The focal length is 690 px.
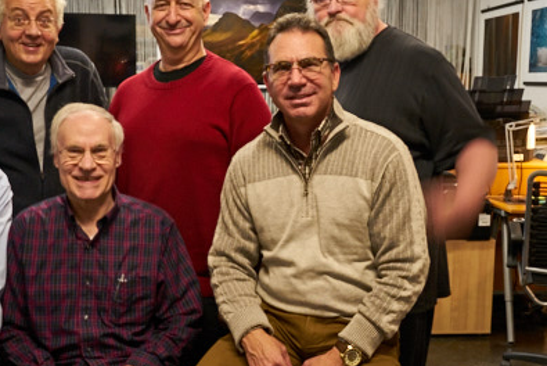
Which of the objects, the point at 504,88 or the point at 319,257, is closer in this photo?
the point at 319,257

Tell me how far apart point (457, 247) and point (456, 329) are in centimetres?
50

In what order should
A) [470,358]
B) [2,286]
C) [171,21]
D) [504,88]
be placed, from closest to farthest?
[2,286] → [171,21] → [470,358] → [504,88]

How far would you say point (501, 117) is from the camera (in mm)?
5145

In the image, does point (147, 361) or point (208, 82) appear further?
point (208, 82)

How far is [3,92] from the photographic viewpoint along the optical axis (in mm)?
2193

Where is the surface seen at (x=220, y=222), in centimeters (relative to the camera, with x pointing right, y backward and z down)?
(-15, -197, 11)

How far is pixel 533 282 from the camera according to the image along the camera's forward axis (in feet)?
11.0

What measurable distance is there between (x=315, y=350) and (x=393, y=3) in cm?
716

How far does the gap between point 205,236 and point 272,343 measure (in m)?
0.49

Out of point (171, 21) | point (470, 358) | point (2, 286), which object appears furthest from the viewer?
point (470, 358)

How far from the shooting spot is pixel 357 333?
1.79 metres

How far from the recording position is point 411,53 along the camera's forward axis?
204 centimetres

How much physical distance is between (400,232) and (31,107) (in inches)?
49.5

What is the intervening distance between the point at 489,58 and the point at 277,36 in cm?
648

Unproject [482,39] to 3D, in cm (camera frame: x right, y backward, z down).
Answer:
(238, -806, -163)

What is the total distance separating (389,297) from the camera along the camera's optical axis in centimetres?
181

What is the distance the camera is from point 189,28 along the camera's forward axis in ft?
7.18

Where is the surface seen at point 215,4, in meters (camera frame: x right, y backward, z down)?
(-0.68, -8.04, -2.05)

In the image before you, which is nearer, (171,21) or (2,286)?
(2,286)

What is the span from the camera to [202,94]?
2162 mm

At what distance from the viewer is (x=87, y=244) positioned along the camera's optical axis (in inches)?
74.3

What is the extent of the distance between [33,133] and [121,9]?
646 centimetres
